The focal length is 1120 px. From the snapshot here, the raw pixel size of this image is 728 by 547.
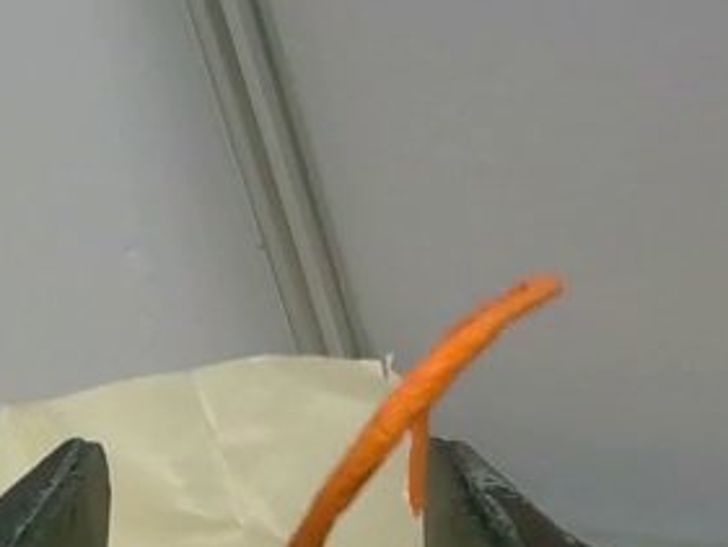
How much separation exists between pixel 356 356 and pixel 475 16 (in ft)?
0.726

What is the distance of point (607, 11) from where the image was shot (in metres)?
0.524

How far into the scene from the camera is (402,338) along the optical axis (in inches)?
26.41

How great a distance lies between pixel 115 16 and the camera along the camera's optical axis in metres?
0.536

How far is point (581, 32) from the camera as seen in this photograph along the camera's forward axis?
535 mm

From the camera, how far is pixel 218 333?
1.987ft

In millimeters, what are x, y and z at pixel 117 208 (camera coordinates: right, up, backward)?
(-120, 31, -537)

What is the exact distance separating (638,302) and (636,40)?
0.139 m

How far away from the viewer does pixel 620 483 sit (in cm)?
65.5

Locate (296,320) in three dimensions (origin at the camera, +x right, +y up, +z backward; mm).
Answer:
(-42, -28, -662)

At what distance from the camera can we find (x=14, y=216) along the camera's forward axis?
47.8 centimetres

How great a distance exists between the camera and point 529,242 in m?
0.602

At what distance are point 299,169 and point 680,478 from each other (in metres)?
0.273

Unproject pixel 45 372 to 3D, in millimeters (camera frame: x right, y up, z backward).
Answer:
(-145, -44, -493)

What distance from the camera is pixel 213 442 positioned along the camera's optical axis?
0.967 feet

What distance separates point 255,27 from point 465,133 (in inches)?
4.84
